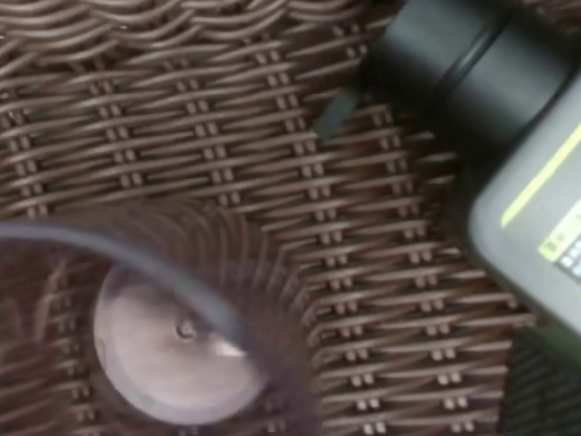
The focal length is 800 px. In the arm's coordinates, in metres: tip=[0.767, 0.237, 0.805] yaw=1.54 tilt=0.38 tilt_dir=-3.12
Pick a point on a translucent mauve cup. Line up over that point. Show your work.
Translucent mauve cup: pixel (177, 340)
Where the gripper would land: (243, 277)
Gap right in the image ≈ -0.017 m
Gap up in the image ≈ -0.016 m
Image right, in the arm's axes = (cos(yaw), sin(yaw)) = (cos(1.54), sin(1.54)) = (0.031, 1.000)
Image up, in the arm's axes = (-sin(yaw), cos(yaw)) = (-1.000, 0.031)
Move = gap right * image right + gap up * image up = -0.017 * (0.031, 1.000) + (-0.016) * (-1.000, 0.031) = (0.015, -0.017) m
New position = tip + move = (0.767, 0.237) + (0.015, -0.017) = (0.782, 0.220) m
Distance to move = sqrt(0.015^2 + (-0.017)^2) = 0.023 m
Lined up already (within 0.02 m)? 0.023 >= 0.02, so no
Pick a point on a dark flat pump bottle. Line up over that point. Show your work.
Dark flat pump bottle: pixel (565, 197)
Where the gripper would land: (243, 277)
Gap right in the image ≈ 0.057 m
Gap up in the image ≈ 0.023 m
Image right, in the arm's axes = (cos(yaw), sin(yaw)) = (cos(1.54), sin(1.54)) = (0.031, 1.000)
Image up, in the arm's axes = (-sin(yaw), cos(yaw)) = (-1.000, 0.031)
Move = gap right * image right + gap up * image up = 0.057 * (0.031, 1.000) + 0.023 * (-1.000, 0.031) = (-0.021, 0.058) m
New position = tip + move = (0.767, 0.237) + (-0.021, 0.058) = (0.746, 0.295) m
Distance to move = sqrt((-0.021)^2 + 0.058^2) = 0.062 m
Lined up already (within 0.02 m)? 0.062 >= 0.02, so no
